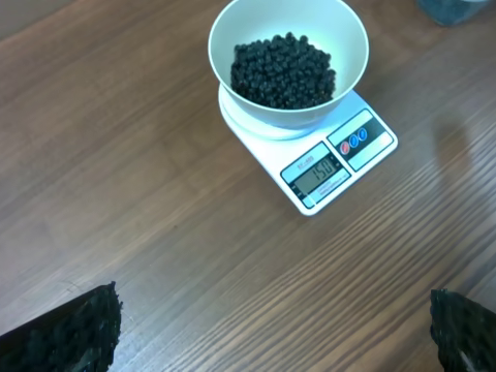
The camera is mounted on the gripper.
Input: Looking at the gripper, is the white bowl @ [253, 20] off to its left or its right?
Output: Confirmed: left.
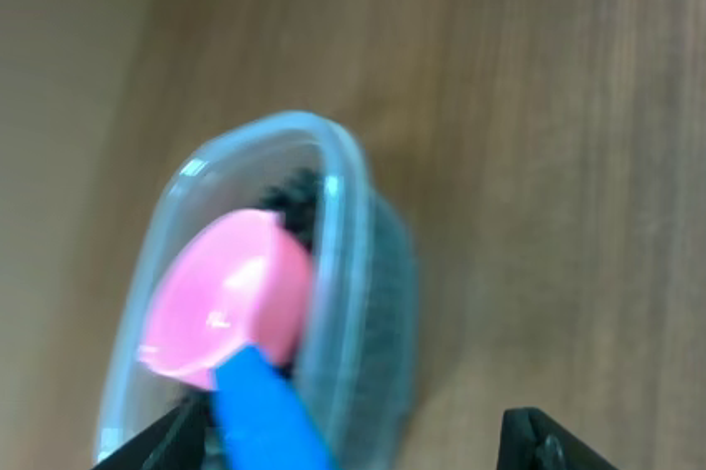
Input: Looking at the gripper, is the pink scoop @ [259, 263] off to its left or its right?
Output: Confirmed: left.
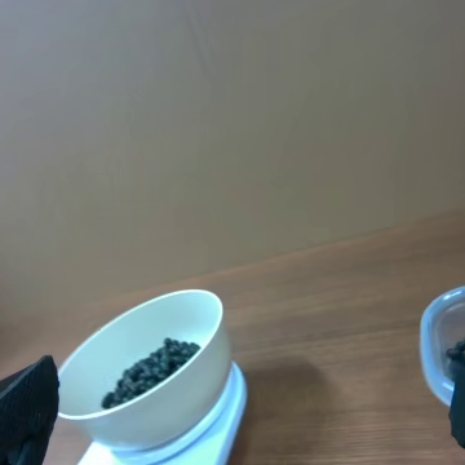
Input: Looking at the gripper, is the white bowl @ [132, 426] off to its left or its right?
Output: Confirmed: left.
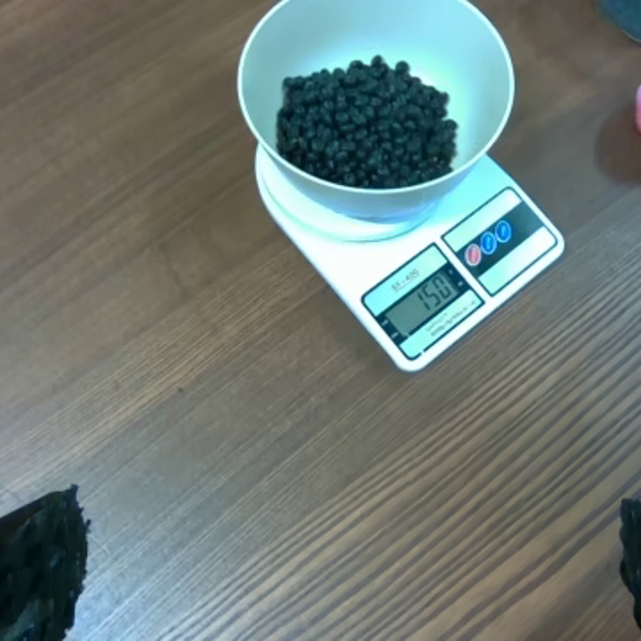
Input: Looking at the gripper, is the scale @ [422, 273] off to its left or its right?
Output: Confirmed: right.
